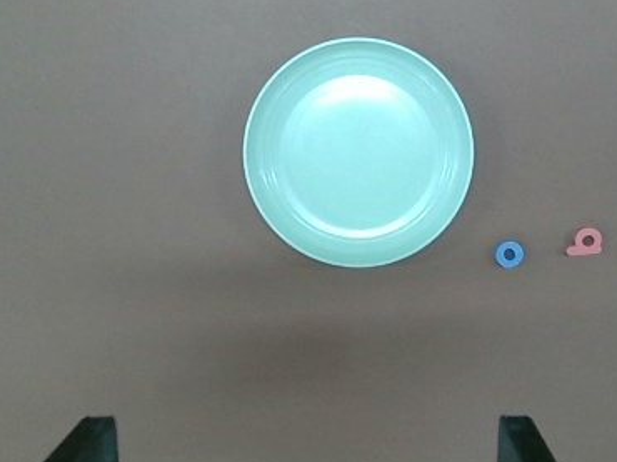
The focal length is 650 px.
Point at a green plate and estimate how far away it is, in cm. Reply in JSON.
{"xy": [361, 154], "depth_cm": 57.4}
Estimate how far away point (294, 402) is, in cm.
60.2
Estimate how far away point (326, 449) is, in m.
0.608
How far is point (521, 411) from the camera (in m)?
0.608
